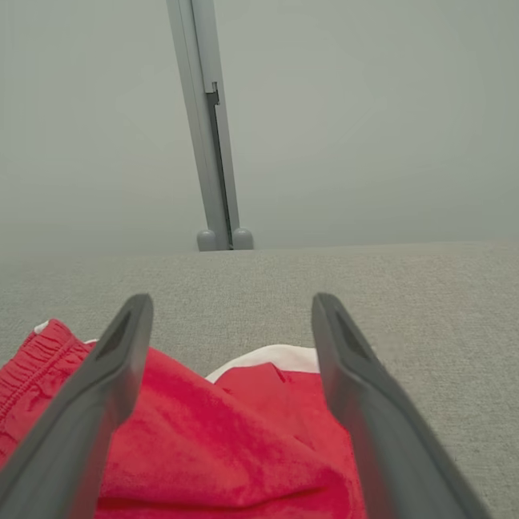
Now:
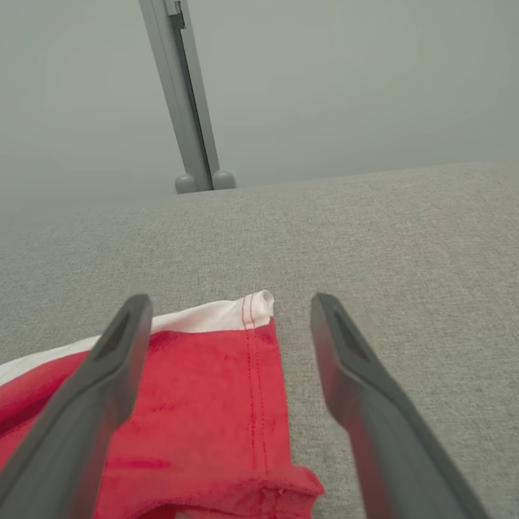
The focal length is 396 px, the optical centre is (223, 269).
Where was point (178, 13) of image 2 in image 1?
[214, 91]
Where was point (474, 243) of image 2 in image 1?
[475, 318]
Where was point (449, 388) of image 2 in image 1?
[450, 448]
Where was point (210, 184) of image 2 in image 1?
[229, 240]
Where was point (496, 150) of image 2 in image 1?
[499, 226]
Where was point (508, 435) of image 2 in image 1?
[501, 492]
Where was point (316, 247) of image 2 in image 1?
hidden
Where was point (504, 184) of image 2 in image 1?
[504, 265]
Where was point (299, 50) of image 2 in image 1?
[319, 129]
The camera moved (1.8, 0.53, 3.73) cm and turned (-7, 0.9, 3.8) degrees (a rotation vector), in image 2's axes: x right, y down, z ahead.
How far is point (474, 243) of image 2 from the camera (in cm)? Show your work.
Match in image 1: (475, 318)
Lens distortion: small
With the camera's turn undone = (475, 318) rotated by (7, -0.9, -3.8) degrees = (466, 253)
Shift in y = 253 − 243 = 10 px
Pixels from centre = 253 − 269 = -16 px
Depth = (focal length × move down − pixels from centre × move ahead) / shift = (396 × 0.53 − (-16) × 3.73) / 10 = (209.88 − (-59.68)) / 10 = 269.56 / 10 = 27.0 cm
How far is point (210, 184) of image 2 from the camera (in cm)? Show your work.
Match in image 1: (229, 240)
Lens distortion: small
With the camera's turn undone = (229, 240) rotated by (7, -0.9, -3.8) degrees = (219, 191)
Shift in x = 219 − 210 = 9 px, too small to triangulate
Depth by eye ≈ 75.7 cm
